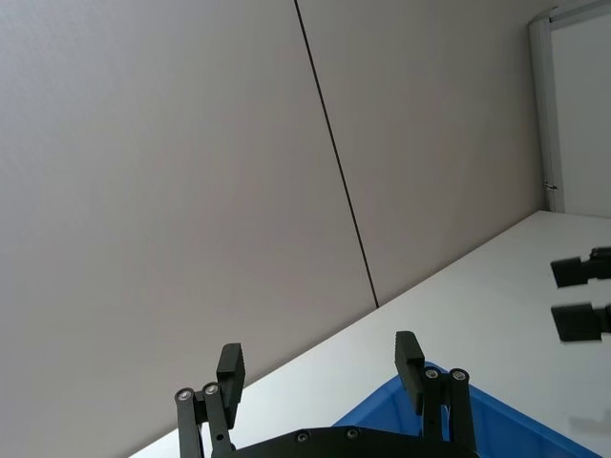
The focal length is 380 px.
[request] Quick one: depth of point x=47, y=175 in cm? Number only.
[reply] 39.1
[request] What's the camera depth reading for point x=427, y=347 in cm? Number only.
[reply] 48.8
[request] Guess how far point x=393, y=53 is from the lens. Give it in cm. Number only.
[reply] 56.1
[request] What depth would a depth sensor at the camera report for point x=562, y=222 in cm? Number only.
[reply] 70.4
